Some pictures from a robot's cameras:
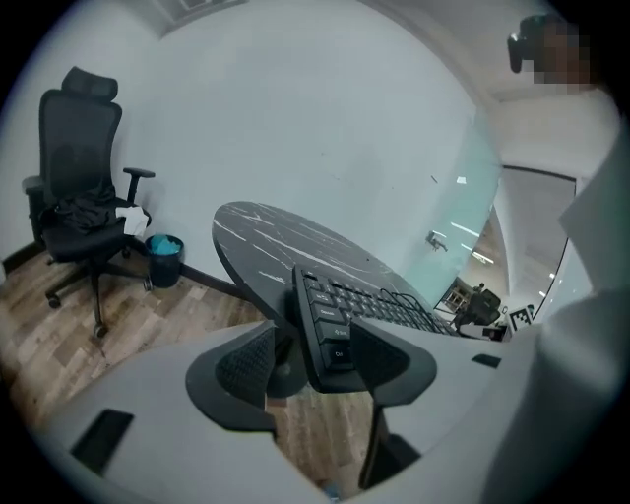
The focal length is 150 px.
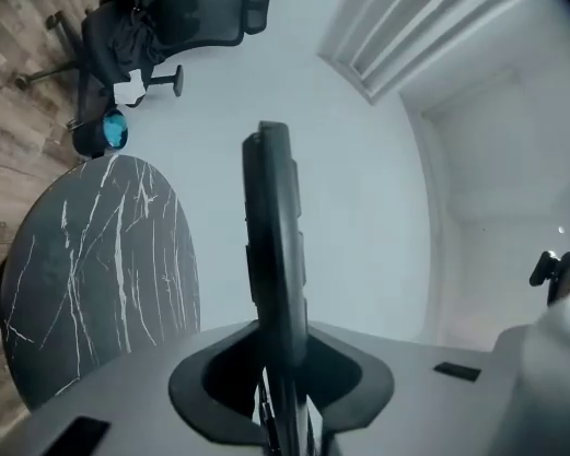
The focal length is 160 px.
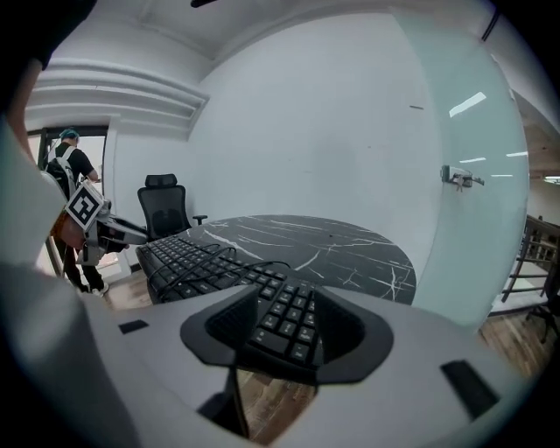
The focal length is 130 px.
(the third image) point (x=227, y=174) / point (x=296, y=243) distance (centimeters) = 104.4
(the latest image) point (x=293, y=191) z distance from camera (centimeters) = 83.9
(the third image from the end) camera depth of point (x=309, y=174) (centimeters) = 75.0
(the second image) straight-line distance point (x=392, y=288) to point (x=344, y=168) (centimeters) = 90.8
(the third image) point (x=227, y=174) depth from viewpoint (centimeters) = 112.2
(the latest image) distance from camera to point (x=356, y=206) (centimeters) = 66.7
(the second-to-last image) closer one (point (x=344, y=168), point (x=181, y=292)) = point (x=181, y=292)
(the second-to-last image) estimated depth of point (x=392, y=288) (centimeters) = 105.3
